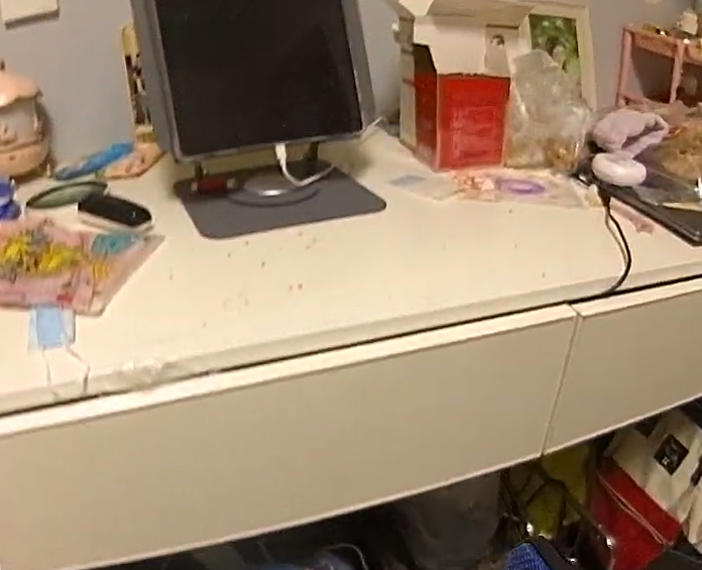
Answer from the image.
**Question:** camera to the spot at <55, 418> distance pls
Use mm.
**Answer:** 397 mm.

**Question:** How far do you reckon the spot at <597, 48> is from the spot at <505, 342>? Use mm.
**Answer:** 917 mm.

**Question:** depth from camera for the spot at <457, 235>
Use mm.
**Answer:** 624 mm.

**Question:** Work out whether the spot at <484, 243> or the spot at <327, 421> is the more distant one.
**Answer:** The spot at <484, 243>.

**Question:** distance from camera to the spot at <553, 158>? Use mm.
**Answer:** 789 mm.

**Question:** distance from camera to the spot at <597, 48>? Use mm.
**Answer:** 1148 mm.

